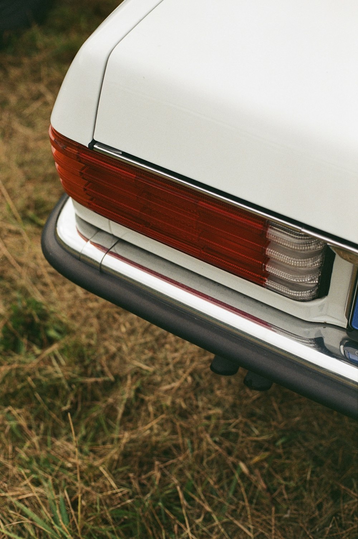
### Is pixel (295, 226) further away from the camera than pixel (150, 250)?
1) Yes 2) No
2

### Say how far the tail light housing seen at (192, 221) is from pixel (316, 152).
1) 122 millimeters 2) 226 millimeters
2

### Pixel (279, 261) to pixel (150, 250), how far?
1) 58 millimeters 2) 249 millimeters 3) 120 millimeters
2

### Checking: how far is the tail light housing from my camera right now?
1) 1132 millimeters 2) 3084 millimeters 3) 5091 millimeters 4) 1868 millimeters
1

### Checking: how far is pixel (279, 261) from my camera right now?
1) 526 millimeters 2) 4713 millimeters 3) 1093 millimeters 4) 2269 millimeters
3

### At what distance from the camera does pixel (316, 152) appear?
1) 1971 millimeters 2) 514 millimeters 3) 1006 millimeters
3

